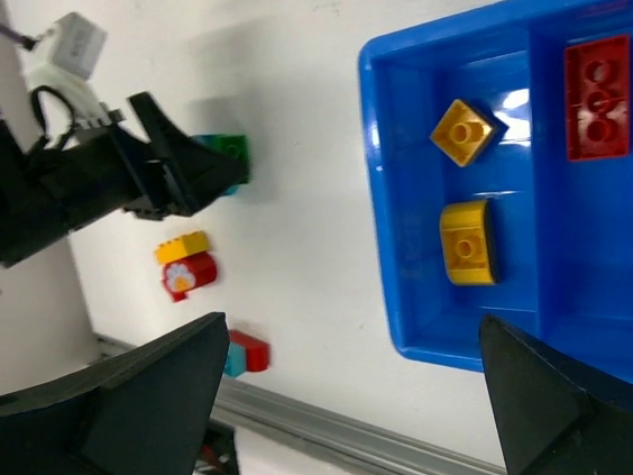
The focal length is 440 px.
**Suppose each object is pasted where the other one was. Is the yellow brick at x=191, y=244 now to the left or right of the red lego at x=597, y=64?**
right

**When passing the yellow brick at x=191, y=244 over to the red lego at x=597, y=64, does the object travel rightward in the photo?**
yes

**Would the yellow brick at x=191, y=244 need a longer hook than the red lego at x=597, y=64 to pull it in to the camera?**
yes

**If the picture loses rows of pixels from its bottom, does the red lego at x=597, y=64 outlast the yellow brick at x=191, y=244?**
yes

